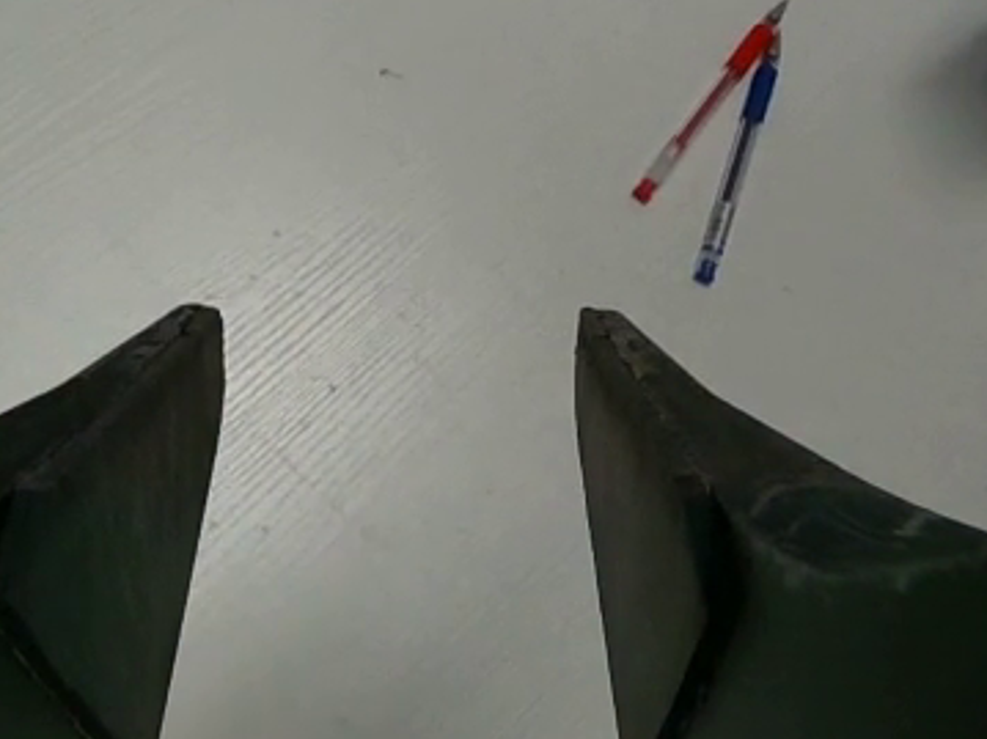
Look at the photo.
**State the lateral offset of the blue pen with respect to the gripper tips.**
158 mm right.

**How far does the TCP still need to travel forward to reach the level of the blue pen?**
287 mm.

